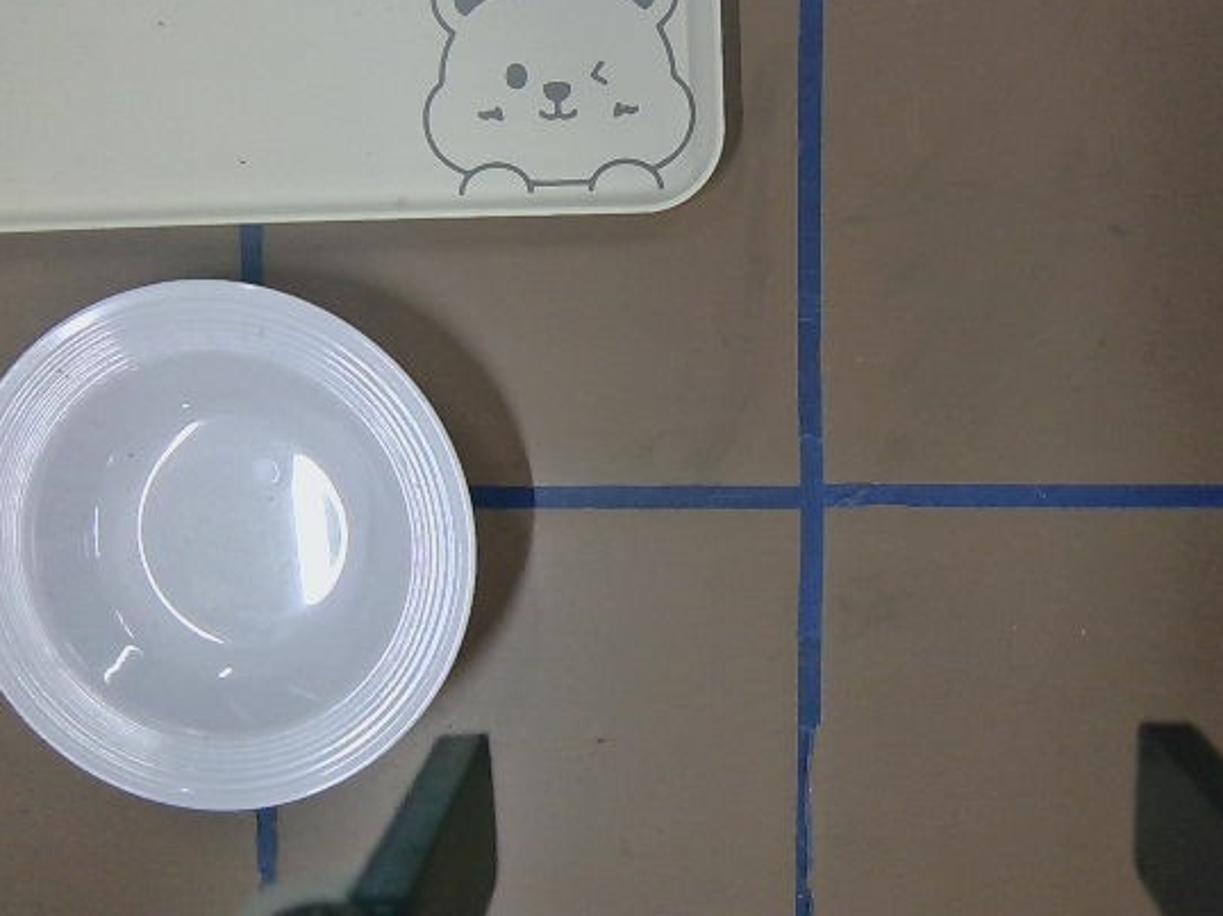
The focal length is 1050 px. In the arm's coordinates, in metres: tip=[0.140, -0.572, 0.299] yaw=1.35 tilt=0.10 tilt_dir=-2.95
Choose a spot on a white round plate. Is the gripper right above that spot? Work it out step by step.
White round plate: pixel (237, 546)
Where the gripper would land: (789, 504)
Offset right in the image ≈ -0.242 m
Offset up in the image ≈ -0.015 m
Image right, in the arm's axes = (cos(yaw), sin(yaw)) = (cos(1.35), sin(1.35)) = (0.219, 0.976)
Image up, in the arm's axes = (-sin(yaw), cos(yaw)) = (-0.976, 0.219)
Move = offset right × image right + offset up × image up = -0.242 × (0.219, 0.976) + (-0.015) × (-0.976, 0.219) = (-0.038, -0.239) m
Goal = tip + move = (0.140, -0.572) + (-0.038, -0.239) = (0.102, -0.811) m
Length of the move = √((-0.038)² + (-0.239)²) = 0.242 m
Lined up (within 0.02 m)? 0.242 ≥ 0.02, so no
